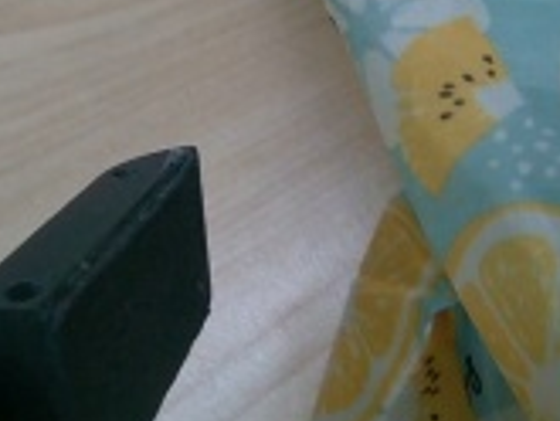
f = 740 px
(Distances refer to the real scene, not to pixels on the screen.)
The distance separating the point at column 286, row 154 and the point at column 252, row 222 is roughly 1.8 cm.
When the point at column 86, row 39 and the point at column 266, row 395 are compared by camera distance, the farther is the point at column 86, row 39.
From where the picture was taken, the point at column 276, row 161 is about 17.8 cm away.
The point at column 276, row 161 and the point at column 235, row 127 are 1.3 cm apart.
